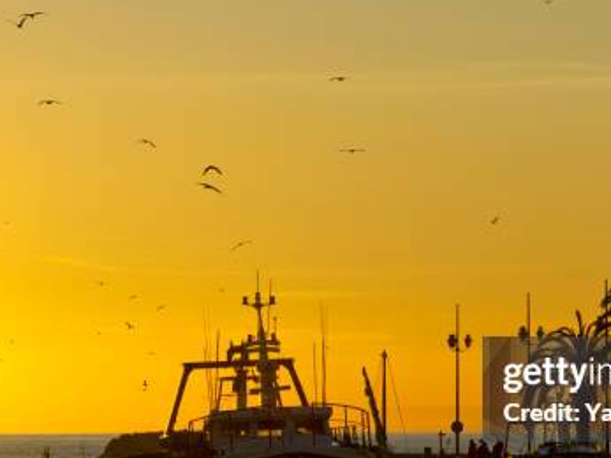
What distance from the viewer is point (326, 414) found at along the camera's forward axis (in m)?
75.7

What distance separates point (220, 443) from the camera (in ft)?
254

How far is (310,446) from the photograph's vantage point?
7387 centimetres

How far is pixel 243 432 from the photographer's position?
3044 inches

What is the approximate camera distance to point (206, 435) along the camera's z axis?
78.1 m

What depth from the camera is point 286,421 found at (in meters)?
75.5

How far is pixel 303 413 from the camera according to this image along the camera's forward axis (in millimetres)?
75581

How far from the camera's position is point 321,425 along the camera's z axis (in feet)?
249
